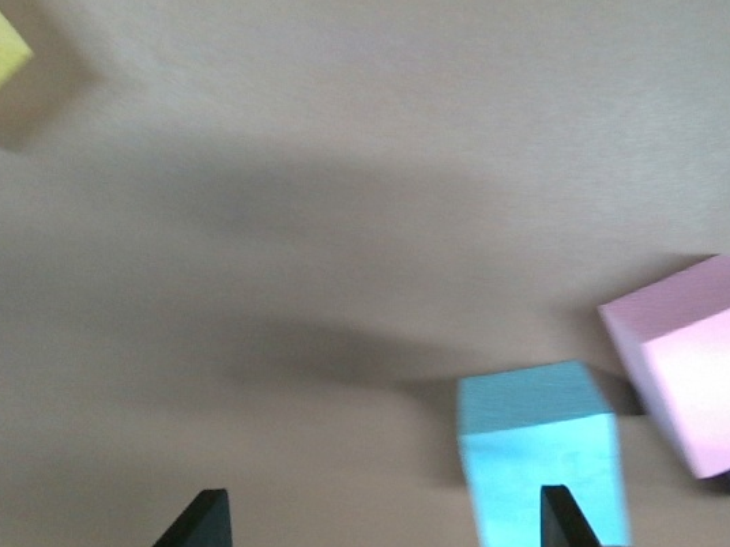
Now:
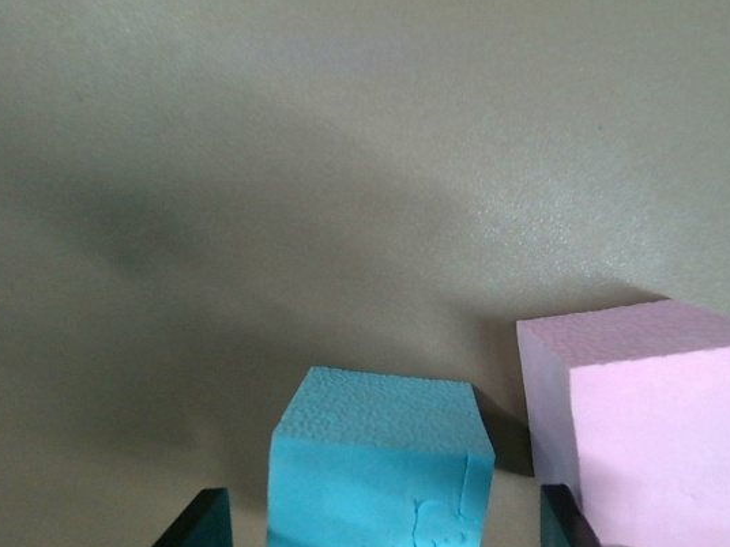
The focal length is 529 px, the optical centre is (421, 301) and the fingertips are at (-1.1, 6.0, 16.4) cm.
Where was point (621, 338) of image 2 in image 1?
[679, 306]
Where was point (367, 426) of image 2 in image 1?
[518, 413]
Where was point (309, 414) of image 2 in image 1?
[477, 416]
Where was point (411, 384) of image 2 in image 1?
[536, 373]
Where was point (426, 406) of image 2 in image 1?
[552, 387]
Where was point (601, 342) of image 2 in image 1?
[665, 313]
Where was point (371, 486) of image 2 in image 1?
[534, 452]
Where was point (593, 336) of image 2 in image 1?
[658, 309]
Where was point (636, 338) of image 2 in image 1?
[690, 303]
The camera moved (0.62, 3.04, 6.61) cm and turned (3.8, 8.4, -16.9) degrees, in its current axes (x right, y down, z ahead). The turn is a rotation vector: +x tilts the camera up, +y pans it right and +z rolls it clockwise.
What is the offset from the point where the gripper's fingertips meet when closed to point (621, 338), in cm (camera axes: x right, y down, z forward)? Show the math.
Same point in image 1: (679, 306)
Lens distortion: small
With the camera's turn undone = (679, 306) rotated by (-3.8, -8.4, 16.9) degrees = (575, 400)
Shift in y = 400 - 338 = 62 px
Pixels from centre = 400 - 301 = 99 px
Depth = (focal length × move down - pixels from centre × move ahead) / shift = (529 × 3.04 - 99 × 6.61) / 62 = (1608.16 - 654.39) / 62 = 953.77 / 62 = 15.4 cm
Right of the camera = (x - centre x) × depth / focal length = (621 - 421) × 15.4 / 529 = 5.8 cm
Down from the camera = (y - centre y) × depth / focal length = (338 - 301) × 15.4 / 529 = 1.1 cm
Offset = (right, down, depth) - fingertips = (5.8, 1.1, 15.4) - (-1.1, 6.0, 16.4) = (6.9, -4.9, -1.0) cm
Between the fingers? no
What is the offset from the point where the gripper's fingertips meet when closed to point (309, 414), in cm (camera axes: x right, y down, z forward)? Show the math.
Same point in image 1: (477, 416)
Lens distortion: small
With the camera's turn undone = (477, 416) rotated by (-3.8, -8.4, 16.9) degrees = (359, 453)
Shift in x = 359 - 309 = 50 px
Pixels from centre = 359 - 421 = -62 px
Depth = (focal length × move right - pixels from centre × move ahead) / shift = (529 × 0.62 - (-62) × 6.61) / 50 = (327.98 - (-409.82)) / 50 = 737.8 / 50 = 14.8 cm
Right of the camera = (x - centre x) × depth / focal length = (309 - 421) × 14.8 / 529 = -3.1 cm
Down from the camera = (y - centre y) × depth / focal length = (414 - 301) × 14.8 / 529 = 3.2 cm
Offset = (right, down, depth) - fingertips = (-3.1, 3.2, 14.8) - (-1.1, 6.0, 16.4) = (-2.0, -2.8, -1.6) cm
Between the fingers? no
